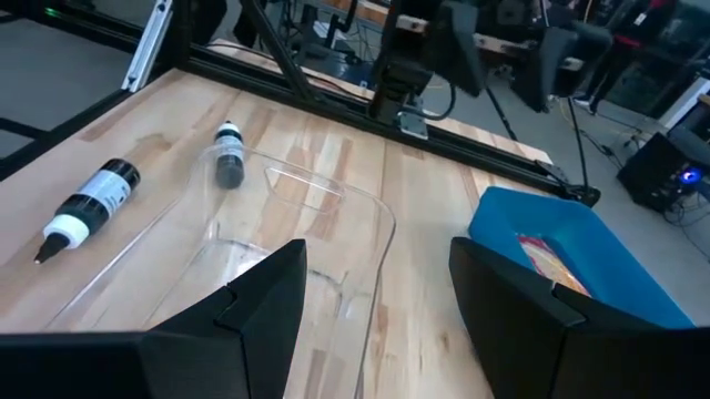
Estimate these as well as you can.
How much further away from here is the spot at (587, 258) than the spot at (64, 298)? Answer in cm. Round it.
23
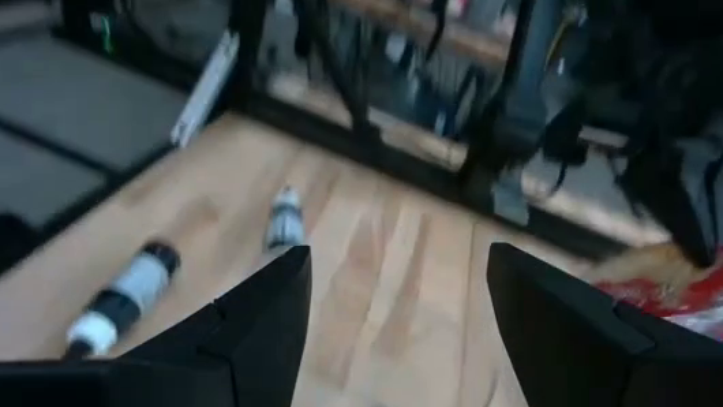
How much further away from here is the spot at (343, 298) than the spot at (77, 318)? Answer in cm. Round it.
10
